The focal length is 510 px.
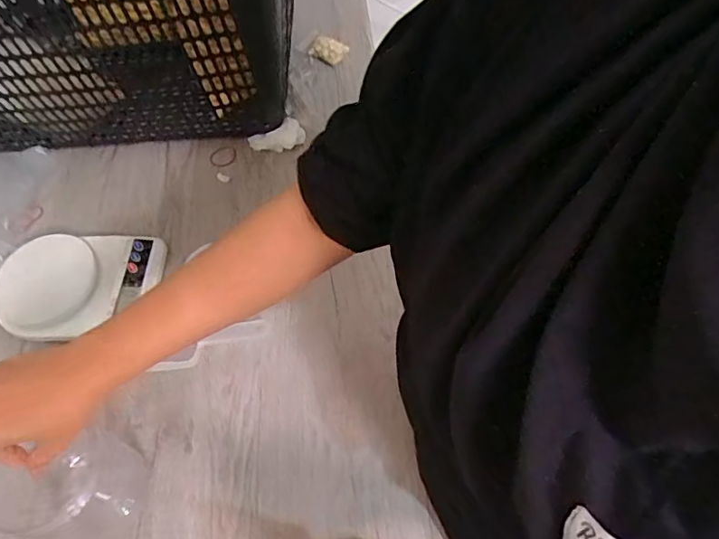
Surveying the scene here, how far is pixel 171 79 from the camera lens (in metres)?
0.590

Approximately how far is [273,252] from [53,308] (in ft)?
1.097

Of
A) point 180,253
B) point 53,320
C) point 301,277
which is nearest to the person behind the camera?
point 301,277

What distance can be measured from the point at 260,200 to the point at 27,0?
31.5 cm

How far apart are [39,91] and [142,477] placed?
0.445 meters

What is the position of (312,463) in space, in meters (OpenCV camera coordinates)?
(-0.045, 0.184, 0.486)

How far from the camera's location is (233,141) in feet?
2.254

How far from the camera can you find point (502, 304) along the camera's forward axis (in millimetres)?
212

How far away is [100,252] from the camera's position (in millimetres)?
578

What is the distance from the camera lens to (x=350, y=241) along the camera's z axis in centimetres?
34.7

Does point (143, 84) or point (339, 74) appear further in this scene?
point (339, 74)

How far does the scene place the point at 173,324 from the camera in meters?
0.347

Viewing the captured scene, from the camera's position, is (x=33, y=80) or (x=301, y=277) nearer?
(x=301, y=277)

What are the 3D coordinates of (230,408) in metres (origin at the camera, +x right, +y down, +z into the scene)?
(-0.132, 0.141, 0.516)

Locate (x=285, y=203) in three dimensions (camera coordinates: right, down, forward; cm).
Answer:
(-5.2, -4.6, 35.4)

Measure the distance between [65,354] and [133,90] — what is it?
0.377m

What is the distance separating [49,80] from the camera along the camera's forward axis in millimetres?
554

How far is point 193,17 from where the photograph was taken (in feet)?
1.619

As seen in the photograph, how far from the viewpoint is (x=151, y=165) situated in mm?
657

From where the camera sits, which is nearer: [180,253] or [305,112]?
[180,253]

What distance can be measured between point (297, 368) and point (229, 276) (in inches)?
8.04

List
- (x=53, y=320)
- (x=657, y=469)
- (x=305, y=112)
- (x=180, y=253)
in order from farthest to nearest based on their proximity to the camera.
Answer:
(x=305, y=112) → (x=180, y=253) → (x=53, y=320) → (x=657, y=469)

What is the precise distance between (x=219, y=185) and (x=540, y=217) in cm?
52.5
